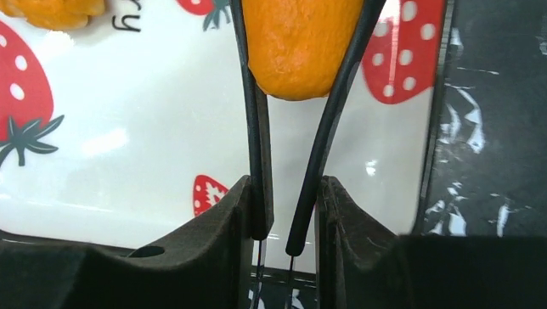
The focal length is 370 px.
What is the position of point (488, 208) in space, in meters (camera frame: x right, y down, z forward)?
(0.112, 0.028, 0.183)

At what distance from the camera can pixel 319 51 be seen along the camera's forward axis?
106mm

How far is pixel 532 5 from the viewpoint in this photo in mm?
161

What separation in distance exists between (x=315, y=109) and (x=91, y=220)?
0.477 feet

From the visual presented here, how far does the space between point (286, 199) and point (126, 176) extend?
92 mm

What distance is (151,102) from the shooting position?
20.4 centimetres

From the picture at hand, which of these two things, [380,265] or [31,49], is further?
[31,49]

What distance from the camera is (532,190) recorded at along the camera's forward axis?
177 millimetres

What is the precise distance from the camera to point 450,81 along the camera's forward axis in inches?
6.89

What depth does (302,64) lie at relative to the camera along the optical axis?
10.7 centimetres

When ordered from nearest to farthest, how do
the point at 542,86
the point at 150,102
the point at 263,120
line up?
the point at 263,120
the point at 542,86
the point at 150,102

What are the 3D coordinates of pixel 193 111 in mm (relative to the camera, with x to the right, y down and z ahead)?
(-42, -23, 201)

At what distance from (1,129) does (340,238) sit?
0.224 meters

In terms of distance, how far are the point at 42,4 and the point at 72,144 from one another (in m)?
0.076

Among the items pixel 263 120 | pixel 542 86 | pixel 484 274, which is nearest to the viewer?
pixel 484 274

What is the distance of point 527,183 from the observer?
177mm

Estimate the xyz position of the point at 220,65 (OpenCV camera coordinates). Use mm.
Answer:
(-27, -46, 193)

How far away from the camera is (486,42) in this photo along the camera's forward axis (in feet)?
0.553

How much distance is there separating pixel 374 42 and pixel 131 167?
148 mm

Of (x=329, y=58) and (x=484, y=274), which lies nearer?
(x=484, y=274)

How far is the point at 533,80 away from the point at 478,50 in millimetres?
31

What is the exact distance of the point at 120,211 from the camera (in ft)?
0.721

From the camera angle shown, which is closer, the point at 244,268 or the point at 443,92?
the point at 244,268
